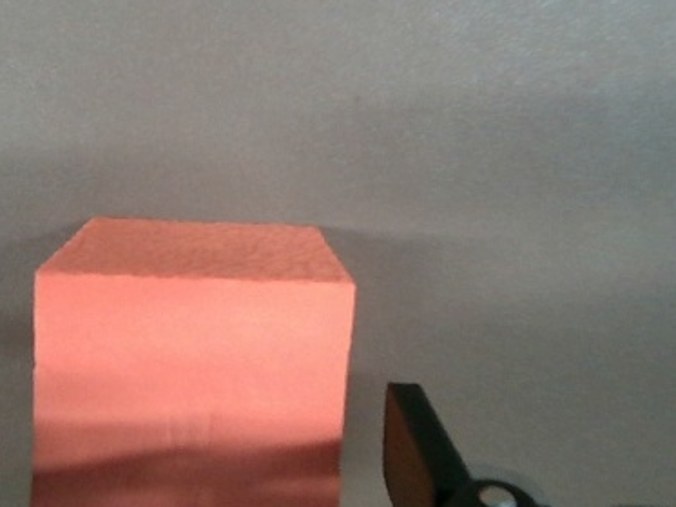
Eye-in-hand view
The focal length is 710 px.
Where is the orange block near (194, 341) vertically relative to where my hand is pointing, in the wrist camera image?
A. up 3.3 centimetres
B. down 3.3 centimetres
A.

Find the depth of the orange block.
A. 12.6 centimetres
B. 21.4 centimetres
A.

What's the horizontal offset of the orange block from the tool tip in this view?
Right 0.3 centimetres

